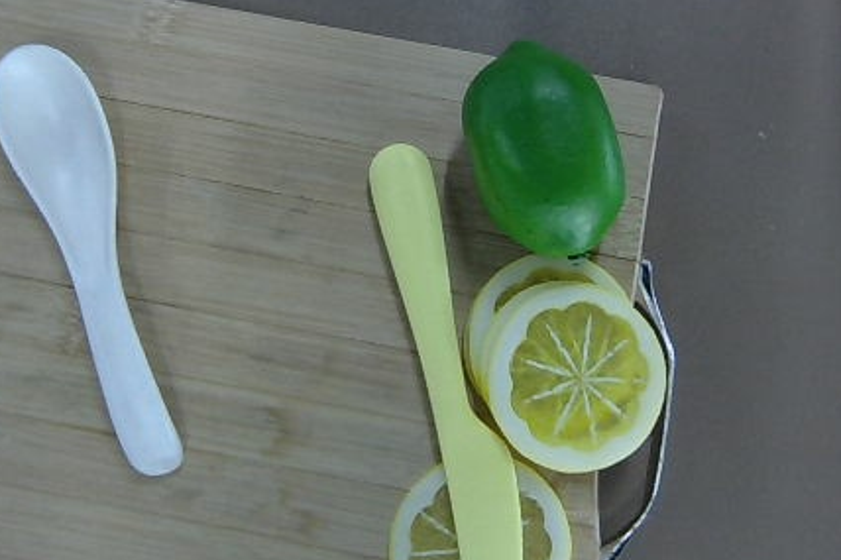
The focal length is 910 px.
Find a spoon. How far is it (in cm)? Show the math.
Position in the image: (50, 118)
Edges: (19, 48), (182, 455)
Apparent size = √((182 - 19)² + (455 - 48)²) = 438 px
Actual size ≈ 14.9 cm
Distance = focal length · actual size / apparent size = 910 · 14.9 / 438 = 31.0 cm
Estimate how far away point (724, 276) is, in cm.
33.2
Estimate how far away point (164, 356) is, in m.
0.312
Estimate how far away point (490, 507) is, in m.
0.293
